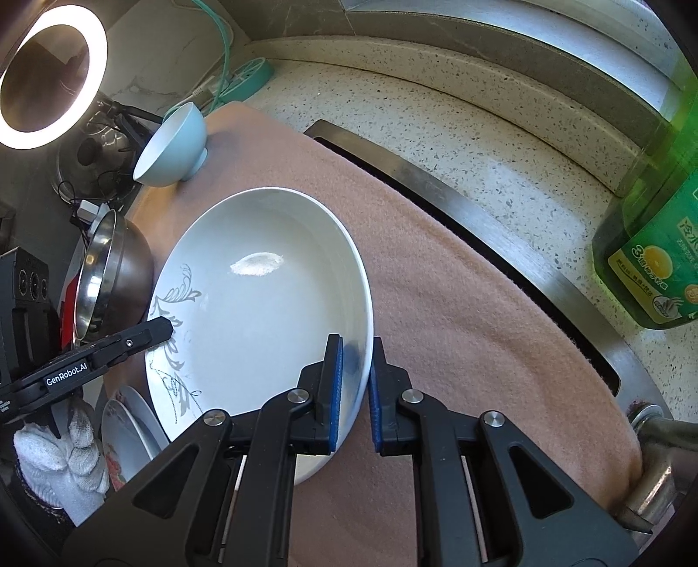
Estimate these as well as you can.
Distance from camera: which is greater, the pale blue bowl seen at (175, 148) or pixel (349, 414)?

The pale blue bowl seen at (175, 148)

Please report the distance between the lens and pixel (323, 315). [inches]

Approximately 5.4 inches

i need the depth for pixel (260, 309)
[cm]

Approximately 15.8 centimetres

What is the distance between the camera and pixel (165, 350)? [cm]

Approximately 16.3 centimetres

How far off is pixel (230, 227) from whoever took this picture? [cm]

Approximately 17.2 centimetres

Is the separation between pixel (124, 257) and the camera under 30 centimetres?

Yes

